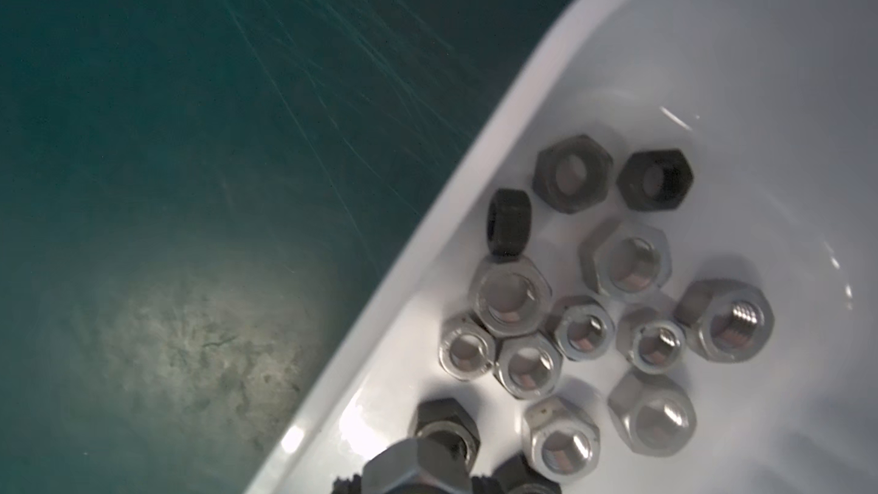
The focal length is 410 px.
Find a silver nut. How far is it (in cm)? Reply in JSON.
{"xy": [723, 309], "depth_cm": 14.2}
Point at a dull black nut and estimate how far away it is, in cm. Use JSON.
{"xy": [532, 491], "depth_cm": 14.9}
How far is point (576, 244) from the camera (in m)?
0.141
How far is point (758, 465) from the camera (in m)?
0.147
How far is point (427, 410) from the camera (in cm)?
14.8
